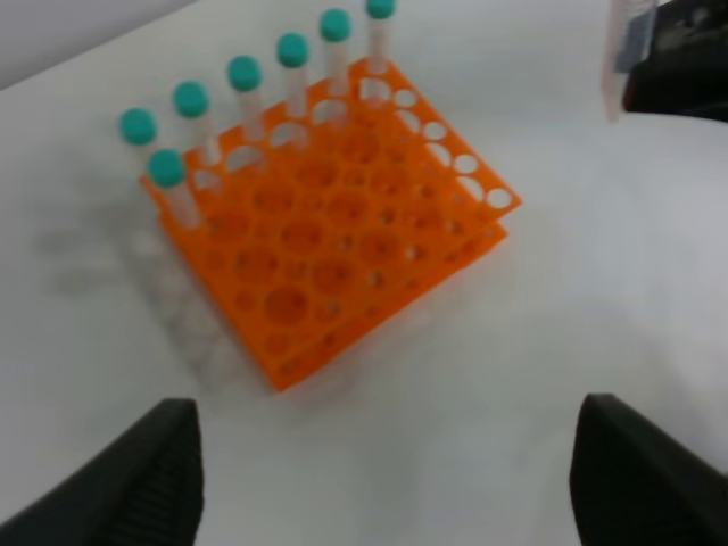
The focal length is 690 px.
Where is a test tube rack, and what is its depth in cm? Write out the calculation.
Location: (320, 238)
Edges: (268, 109), (404, 306)
Span in pixels = sqrt((404 - 268)^2 + (306 - 109)^2) = 239 px
Actual span ≈ 17.2 cm
Distance = focal length * actual span / span in pixels = 690 * 17.2 / 239 = 49.7 cm
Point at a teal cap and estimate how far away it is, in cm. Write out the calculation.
Location: (291, 44)
Edges: (278, 50), (307, 50)
Span in pixels = 307 - 278 = 29 px
Actual span ≈ 1.9 cm
Distance = focal length * actual span / span in pixels = 690 * 1.9 / 29 = 45.2 cm
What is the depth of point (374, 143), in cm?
50.4
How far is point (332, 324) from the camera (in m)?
0.43
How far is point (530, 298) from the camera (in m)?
0.50
